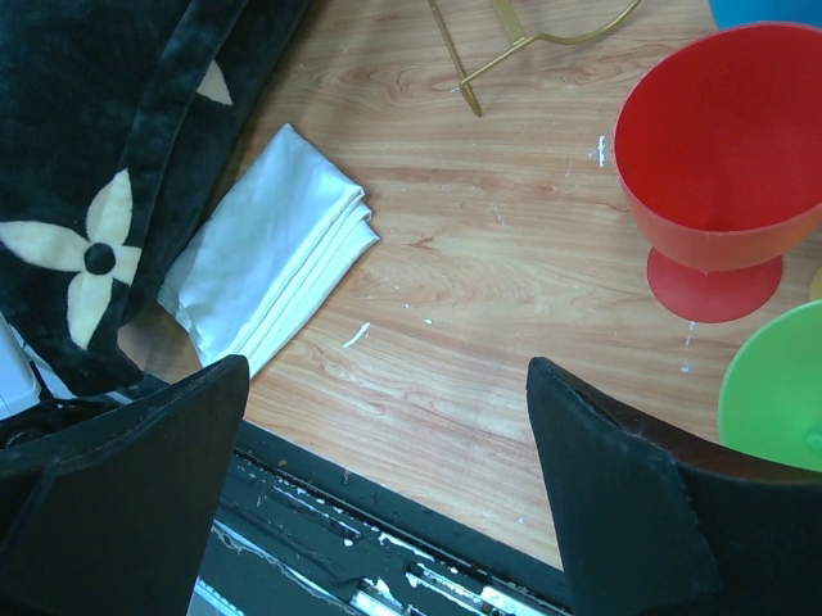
Should the gripper head right in the camera's view if it wants to get sideways closer to the green cup @ (772,385)?
Yes
Ranking the objects by how close they appear to the image's bottom edge, closest first, does the green cup @ (772,385) rank above the red cup @ (717,140)?
Yes
